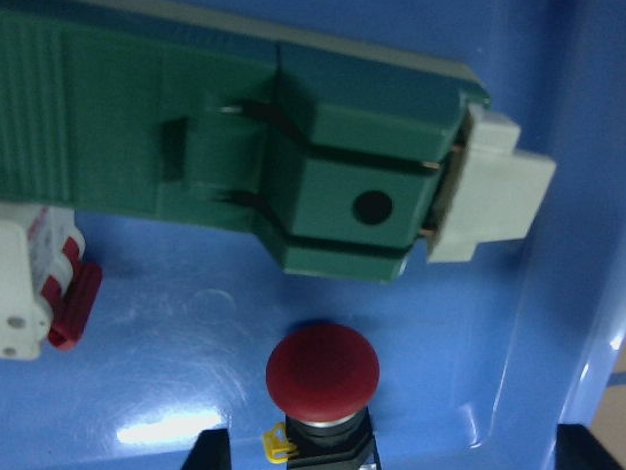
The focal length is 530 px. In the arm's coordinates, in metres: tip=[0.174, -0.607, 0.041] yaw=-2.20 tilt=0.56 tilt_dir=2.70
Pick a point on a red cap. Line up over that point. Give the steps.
Red cap: at (325, 367)
Spot straight below the gripper: (377, 385)
Gap right in the image: about -0.017 m
Gap up in the image: about 0.006 m
Image right, in the arm's axes = (cos(yaw), sin(yaw)) = (cos(-2.20), sin(-2.20)) = (-0.589, -0.808)
Image up, in the arm's axes = (-sin(yaw), cos(yaw)) = (0.808, -0.589)
Move = gap right * image right + gap up * image up = -0.017 * (-0.589, -0.808) + 0.006 * (0.808, -0.589) = (0.015, 0.010) m
Target = tip + move = (0.174, -0.607) + (0.015, 0.010) = (0.189, -0.597) m
Distance to move = sqrt(0.015^2 + 0.010^2) = 0.018 m
Lined up before the move (within 0.02 m)? 0.018 < 0.02, so yes
